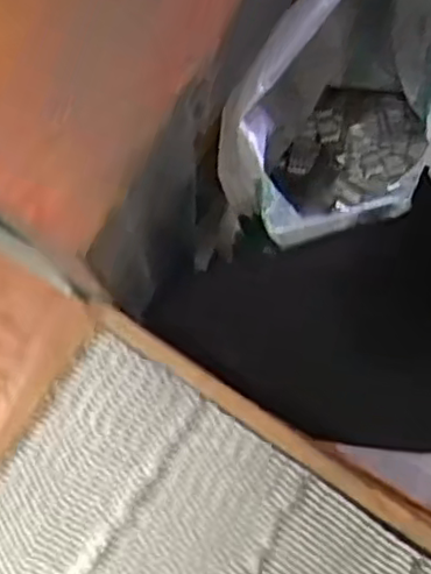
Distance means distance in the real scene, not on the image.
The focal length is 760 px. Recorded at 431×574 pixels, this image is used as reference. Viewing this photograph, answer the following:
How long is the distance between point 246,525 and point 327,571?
55 millimetres

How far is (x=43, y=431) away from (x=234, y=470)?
0.119m

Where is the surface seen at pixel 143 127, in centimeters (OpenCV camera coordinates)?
(-3.0, -6.7, 31.6)

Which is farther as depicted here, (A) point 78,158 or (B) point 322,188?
(B) point 322,188

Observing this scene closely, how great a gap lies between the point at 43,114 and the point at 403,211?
41.2 cm

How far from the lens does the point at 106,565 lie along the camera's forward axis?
462 millimetres

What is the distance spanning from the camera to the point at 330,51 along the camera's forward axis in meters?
0.793

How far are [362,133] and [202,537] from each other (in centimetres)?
59.8

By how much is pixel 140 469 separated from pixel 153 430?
25mm

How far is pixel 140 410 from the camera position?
473 millimetres

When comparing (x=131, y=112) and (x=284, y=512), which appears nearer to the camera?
(x=131, y=112)

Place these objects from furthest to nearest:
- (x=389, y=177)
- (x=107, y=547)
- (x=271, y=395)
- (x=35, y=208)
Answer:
(x=389, y=177)
(x=271, y=395)
(x=107, y=547)
(x=35, y=208)

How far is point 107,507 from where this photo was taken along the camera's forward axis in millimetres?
466

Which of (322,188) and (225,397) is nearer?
(225,397)

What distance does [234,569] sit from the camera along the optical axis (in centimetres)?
46.4

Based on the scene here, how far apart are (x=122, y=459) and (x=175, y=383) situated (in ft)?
0.181

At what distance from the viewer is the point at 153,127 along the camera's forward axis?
1.040 ft

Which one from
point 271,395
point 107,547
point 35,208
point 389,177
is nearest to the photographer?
point 35,208

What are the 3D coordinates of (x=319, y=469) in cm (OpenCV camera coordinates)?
(6.4, 11.2, 47.7)

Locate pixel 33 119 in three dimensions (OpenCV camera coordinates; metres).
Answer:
(-0.077, -0.070, 0.318)

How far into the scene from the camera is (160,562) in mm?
463

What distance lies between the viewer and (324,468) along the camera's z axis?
476 mm

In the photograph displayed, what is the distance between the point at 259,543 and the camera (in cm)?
46.6
